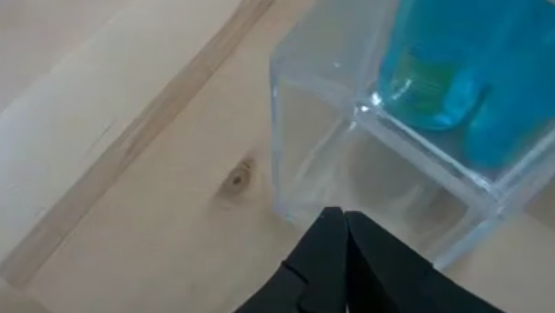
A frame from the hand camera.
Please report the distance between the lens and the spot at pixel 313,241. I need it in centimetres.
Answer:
8.6cm
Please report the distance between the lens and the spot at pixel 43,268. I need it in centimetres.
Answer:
13.7cm
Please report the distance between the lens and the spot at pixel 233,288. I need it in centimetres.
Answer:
13.6cm
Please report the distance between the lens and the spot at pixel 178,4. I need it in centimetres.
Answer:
19.5cm
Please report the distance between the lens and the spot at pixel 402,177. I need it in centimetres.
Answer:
16.6cm
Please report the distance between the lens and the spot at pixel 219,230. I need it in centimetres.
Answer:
14.5cm
